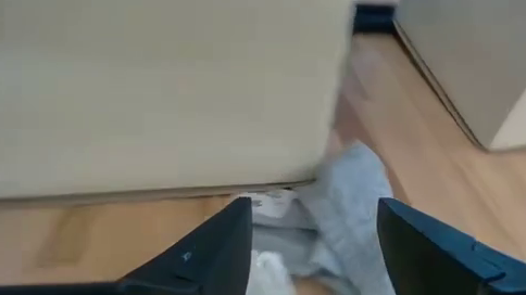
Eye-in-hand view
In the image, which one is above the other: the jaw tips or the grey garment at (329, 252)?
the jaw tips
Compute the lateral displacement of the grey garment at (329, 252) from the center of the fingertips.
2.0 cm right
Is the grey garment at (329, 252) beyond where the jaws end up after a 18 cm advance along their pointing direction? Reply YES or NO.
NO
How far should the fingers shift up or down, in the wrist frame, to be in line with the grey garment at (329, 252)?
10.6 cm down
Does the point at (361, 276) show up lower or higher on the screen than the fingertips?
lower
